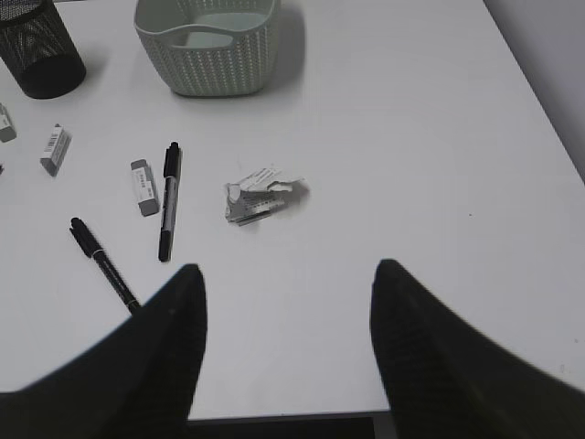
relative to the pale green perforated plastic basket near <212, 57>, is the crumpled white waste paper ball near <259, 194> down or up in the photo down
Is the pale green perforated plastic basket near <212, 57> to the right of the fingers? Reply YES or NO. NO.
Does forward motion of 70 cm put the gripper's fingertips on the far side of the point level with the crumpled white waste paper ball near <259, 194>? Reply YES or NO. YES.
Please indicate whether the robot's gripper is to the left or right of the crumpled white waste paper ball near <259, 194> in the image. right
